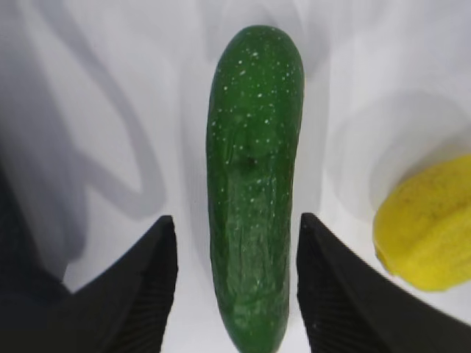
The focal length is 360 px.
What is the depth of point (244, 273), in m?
0.188
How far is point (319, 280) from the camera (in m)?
0.092
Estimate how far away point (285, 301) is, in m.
0.202
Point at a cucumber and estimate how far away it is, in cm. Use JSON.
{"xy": [252, 184], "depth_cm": 17.5}
